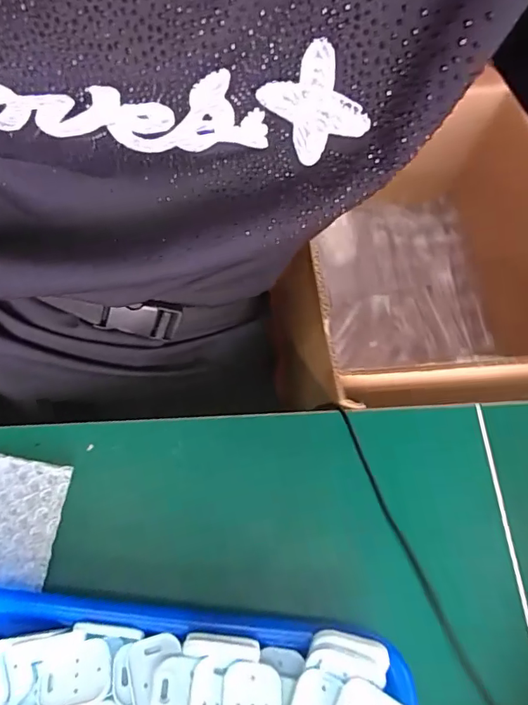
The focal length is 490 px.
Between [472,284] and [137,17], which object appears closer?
[137,17]

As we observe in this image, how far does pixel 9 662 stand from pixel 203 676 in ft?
0.371

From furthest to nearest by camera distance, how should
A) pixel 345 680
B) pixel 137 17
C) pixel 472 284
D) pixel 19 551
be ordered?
pixel 472 284 → pixel 19 551 → pixel 345 680 → pixel 137 17

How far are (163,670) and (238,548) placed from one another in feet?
0.286

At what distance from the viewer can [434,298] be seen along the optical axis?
0.775 metres

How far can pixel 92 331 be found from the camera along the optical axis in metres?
0.339

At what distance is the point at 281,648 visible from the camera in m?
0.266

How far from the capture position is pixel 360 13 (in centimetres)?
14.3

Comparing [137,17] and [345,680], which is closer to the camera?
[137,17]

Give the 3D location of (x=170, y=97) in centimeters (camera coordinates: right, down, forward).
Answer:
(-3.1, -8.5, 16.5)

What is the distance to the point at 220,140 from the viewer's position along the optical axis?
7.66 inches

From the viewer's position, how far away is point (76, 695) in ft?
0.790

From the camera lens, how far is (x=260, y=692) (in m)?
0.242

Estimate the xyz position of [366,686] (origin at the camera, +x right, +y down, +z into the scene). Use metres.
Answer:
(0.053, 0.172, 0.250)

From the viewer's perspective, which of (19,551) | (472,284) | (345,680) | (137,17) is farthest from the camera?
(472,284)

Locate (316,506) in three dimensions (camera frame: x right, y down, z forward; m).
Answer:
(0.036, 0.106, 0.335)

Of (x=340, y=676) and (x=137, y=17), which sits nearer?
(x=137, y=17)

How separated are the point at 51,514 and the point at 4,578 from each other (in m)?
0.044

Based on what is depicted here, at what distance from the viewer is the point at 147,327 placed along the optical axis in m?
0.344

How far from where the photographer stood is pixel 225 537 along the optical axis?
0.319 meters

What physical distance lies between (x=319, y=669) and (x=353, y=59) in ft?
0.897

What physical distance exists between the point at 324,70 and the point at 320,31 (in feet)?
0.036

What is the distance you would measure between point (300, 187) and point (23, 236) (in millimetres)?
195
